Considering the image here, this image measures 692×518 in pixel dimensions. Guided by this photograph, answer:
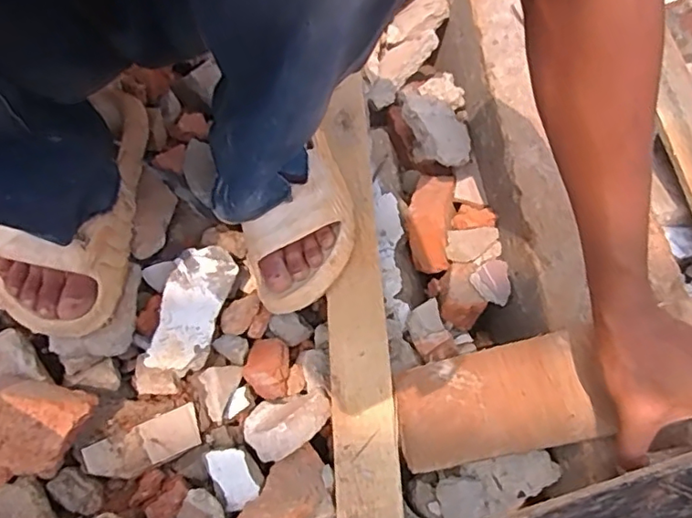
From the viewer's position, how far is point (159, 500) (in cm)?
50.4

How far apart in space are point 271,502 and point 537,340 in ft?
0.907

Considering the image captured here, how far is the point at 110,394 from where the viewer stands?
53.7 centimetres

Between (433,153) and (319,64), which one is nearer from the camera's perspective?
(319,64)

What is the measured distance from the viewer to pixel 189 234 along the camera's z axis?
0.613 m

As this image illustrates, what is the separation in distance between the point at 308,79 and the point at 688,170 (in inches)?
19.05

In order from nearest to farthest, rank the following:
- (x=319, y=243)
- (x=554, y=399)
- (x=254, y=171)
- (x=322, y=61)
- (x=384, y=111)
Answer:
(x=322, y=61) → (x=254, y=171) → (x=554, y=399) → (x=319, y=243) → (x=384, y=111)

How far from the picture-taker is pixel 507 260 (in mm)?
627

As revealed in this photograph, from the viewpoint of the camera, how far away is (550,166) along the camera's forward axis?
608 millimetres

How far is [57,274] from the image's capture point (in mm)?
522

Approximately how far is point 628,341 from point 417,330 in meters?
0.239

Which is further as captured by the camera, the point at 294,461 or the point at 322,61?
the point at 294,461

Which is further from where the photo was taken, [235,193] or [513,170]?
[513,170]

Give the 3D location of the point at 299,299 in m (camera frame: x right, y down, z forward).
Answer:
(-0.045, 0.039, 0.545)

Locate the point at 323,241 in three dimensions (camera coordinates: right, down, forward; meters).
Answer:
(-0.022, -0.018, 0.560)

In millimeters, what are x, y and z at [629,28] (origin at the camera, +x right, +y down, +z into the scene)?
(165, -134, 327)

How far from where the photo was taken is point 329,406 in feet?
1.704

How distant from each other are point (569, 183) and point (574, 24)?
4.41 inches

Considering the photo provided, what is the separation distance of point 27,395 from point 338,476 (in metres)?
0.269

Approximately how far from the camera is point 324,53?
1.022 ft

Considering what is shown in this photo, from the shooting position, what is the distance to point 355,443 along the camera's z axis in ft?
1.621

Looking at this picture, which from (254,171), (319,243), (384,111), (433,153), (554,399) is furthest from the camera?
(384,111)

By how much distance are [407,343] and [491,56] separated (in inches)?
14.15
